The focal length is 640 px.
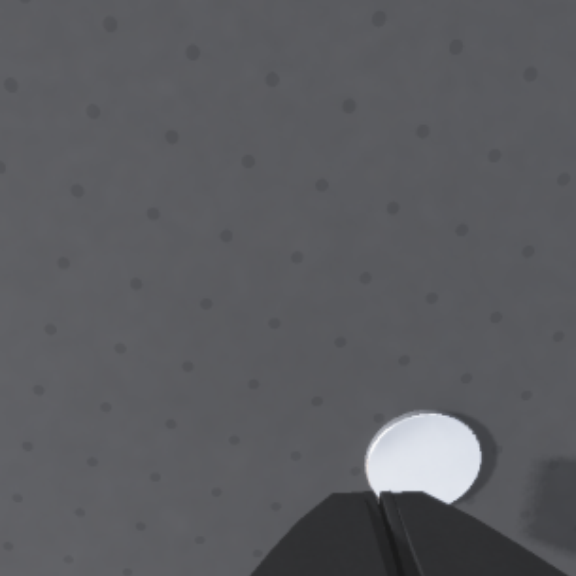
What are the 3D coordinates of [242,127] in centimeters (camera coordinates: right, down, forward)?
(-0.7, -2.3, 9.7)

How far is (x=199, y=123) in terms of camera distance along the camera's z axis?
0.317 ft

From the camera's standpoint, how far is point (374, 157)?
0.100 meters

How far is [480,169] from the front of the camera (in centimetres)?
10.2

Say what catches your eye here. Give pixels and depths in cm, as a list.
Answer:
- coin (423, 456): 11.4 cm

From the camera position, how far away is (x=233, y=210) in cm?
10.1

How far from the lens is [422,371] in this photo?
0.111 metres

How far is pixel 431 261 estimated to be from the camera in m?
0.105

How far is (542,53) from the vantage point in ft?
0.320

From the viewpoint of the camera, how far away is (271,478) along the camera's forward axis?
0.380 ft
